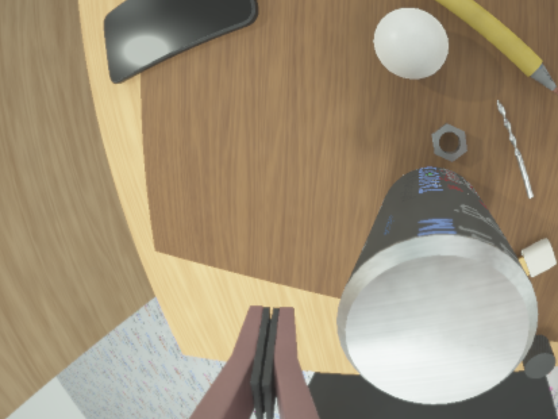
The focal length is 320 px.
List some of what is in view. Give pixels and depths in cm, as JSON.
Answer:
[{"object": "nut", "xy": [461, 145], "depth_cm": 15.9}, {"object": "can", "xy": [435, 295], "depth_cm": 7.8}, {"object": "marker", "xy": [472, 16], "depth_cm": 13.2}, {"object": "ball", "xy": [411, 43], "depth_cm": 13.0}, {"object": "cap", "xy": [539, 358], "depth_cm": 15.4}, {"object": "plug", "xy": [537, 257], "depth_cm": 15.3}]

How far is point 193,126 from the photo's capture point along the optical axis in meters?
0.240

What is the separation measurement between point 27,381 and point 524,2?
0.648m

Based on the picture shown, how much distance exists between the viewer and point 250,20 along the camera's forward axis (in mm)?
191

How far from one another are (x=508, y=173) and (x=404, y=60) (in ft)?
0.308

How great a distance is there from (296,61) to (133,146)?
170 millimetres

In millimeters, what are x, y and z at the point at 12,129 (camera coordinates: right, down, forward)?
(-396, -133, 357)

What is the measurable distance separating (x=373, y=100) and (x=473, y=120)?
0.061m

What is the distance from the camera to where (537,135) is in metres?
0.144

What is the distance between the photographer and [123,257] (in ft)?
1.724

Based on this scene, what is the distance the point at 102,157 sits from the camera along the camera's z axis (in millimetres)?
509

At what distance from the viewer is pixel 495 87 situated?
149 millimetres

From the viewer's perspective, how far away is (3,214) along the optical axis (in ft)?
1.108

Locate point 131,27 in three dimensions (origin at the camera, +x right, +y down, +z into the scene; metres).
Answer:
(-0.126, -0.158, 0.227)

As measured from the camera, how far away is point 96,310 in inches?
17.88
